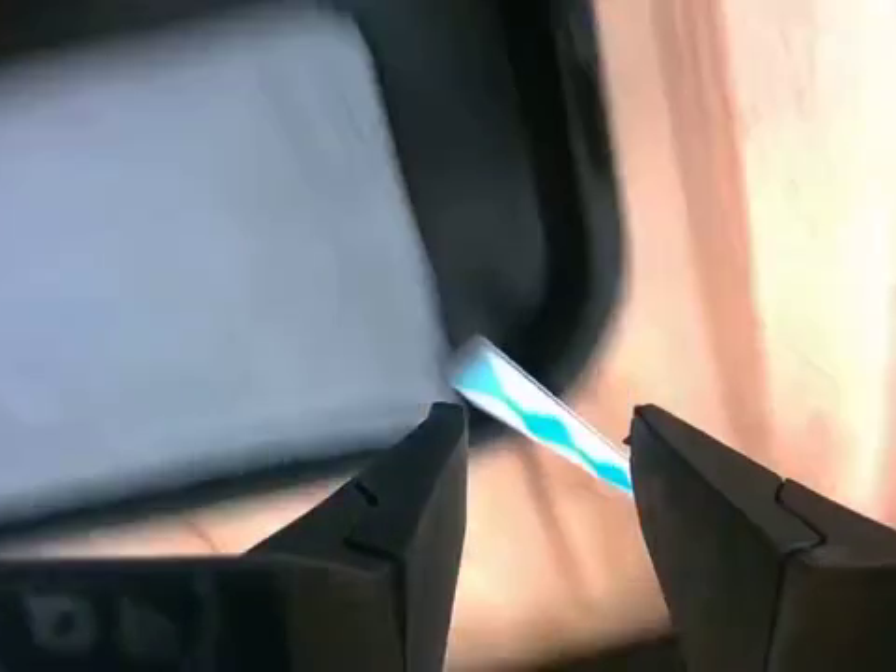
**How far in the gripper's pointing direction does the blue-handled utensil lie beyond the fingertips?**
For the fingertips to be even with the blue-handled utensil, the arm must advance 11.2 cm.

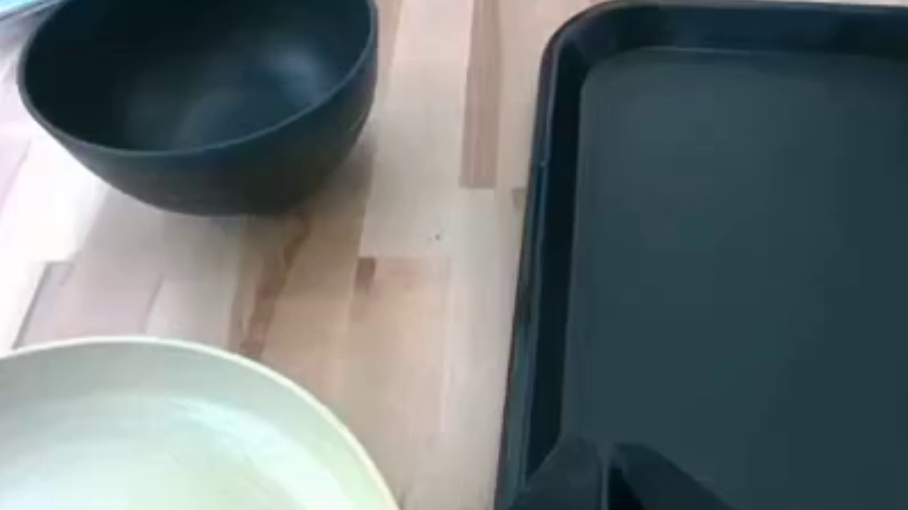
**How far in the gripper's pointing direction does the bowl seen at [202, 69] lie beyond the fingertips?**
For the fingertips to be even with the bowl, the arm must advance 32.0 cm.

